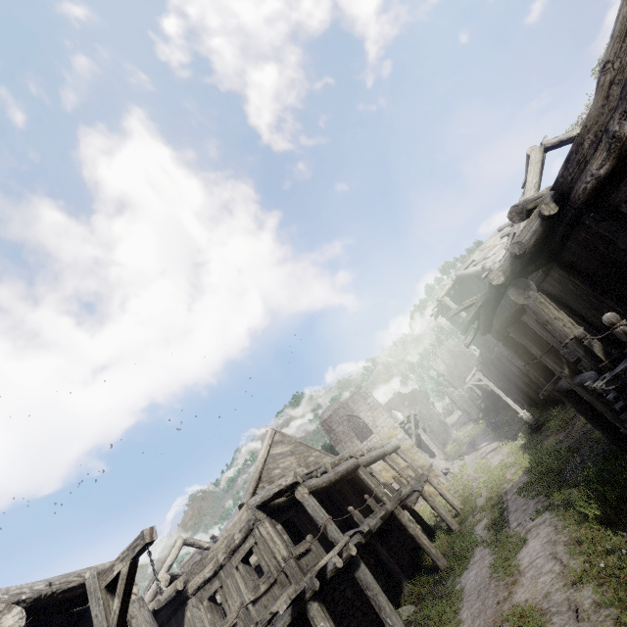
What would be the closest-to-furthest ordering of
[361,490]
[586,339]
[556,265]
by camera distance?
1. [586,339]
2. [556,265]
3. [361,490]

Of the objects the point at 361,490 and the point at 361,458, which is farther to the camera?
the point at 361,490

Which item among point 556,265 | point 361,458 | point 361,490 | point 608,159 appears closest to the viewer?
point 608,159

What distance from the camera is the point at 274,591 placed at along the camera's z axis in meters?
10.4

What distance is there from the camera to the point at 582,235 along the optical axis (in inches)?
282

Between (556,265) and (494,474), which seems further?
(494,474)

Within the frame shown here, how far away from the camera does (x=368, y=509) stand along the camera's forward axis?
1617cm

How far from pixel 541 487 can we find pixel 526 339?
527 centimetres

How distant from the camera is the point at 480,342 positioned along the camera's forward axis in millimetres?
25781

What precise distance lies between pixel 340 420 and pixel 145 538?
93.0 ft

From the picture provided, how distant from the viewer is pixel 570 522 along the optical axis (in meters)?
7.14

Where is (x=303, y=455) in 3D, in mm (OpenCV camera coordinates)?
(-553, 7606, 16844)

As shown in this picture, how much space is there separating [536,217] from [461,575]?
34.2 feet

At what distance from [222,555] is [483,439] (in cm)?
2859

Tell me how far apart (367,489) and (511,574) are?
444 inches

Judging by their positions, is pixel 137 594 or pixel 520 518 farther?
pixel 520 518

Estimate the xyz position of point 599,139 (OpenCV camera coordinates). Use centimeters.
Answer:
(468, -285, 514)

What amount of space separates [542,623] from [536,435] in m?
17.1

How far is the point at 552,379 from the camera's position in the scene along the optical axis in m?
9.75

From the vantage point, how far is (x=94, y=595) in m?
4.79

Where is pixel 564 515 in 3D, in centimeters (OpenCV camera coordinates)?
(624, 502, 778)

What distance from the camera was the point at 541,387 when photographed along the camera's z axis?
22422 millimetres

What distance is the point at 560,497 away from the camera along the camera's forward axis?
9031 millimetres
